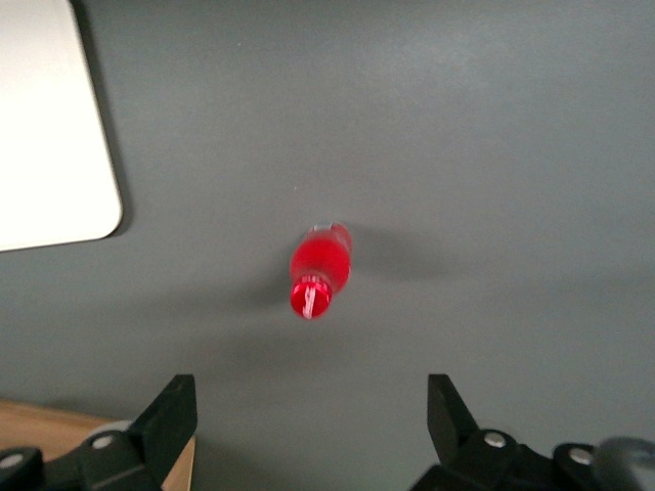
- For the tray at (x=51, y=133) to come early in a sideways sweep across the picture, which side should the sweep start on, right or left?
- left
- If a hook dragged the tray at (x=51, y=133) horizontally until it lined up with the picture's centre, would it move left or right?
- right
